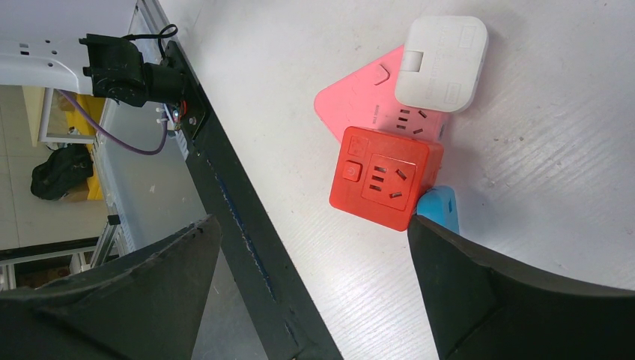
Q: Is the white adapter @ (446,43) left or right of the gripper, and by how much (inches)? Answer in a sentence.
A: Taken left-right from the claw, the white adapter @ (446,43) is located 3.6 inches right.
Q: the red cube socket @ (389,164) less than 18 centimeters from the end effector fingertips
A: Yes
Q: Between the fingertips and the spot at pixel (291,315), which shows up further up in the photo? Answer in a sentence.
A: The fingertips are further up in the photo.
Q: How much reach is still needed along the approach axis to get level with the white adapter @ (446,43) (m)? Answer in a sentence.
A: Moving straight along its axis, the tool tip reaches the level of the white adapter @ (446,43) after 0.137 meters.
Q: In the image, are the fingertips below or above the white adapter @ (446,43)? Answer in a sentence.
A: The fingertips appear below the white adapter @ (446,43) in the image.
